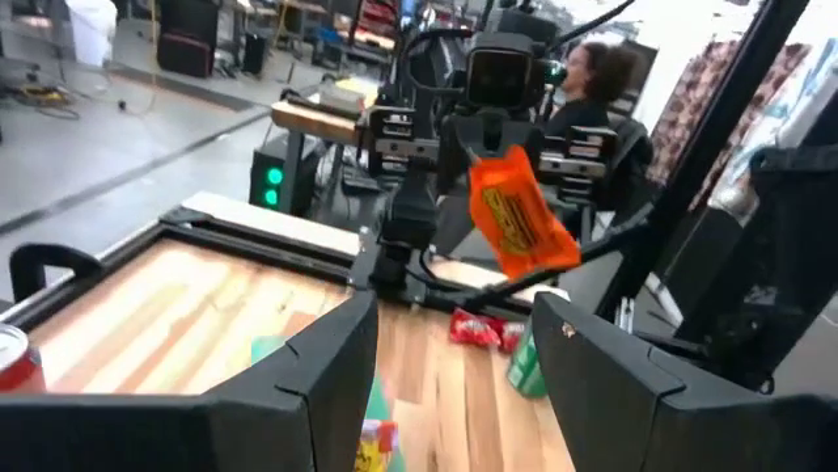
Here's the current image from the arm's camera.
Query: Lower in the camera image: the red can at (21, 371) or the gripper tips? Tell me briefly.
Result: The red can at (21, 371) is lower in the camera image.
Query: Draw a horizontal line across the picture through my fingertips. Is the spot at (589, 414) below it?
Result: Yes.
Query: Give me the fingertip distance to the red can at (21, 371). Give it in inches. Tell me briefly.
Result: About 14.3 inches.
